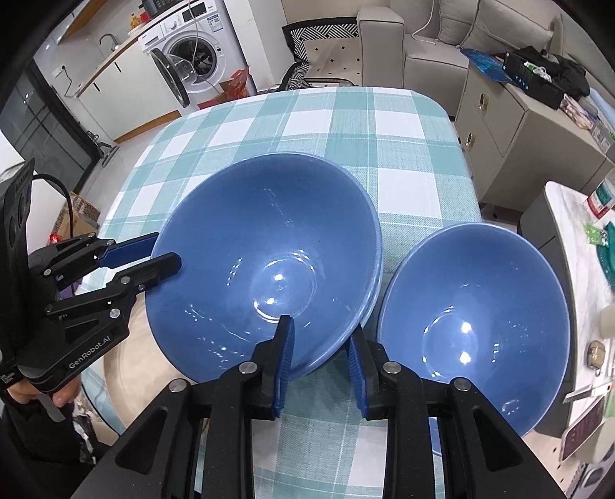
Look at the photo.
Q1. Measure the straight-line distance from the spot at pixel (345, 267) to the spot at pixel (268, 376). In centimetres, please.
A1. 9.9 cm

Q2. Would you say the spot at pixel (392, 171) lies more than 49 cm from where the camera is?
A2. nope

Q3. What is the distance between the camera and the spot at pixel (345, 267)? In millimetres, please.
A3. 159 mm

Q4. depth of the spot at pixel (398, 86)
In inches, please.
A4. 30.5 in

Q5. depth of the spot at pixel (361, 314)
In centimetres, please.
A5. 10.6 cm

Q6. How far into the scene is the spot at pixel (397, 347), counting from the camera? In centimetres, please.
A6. 14.2 cm

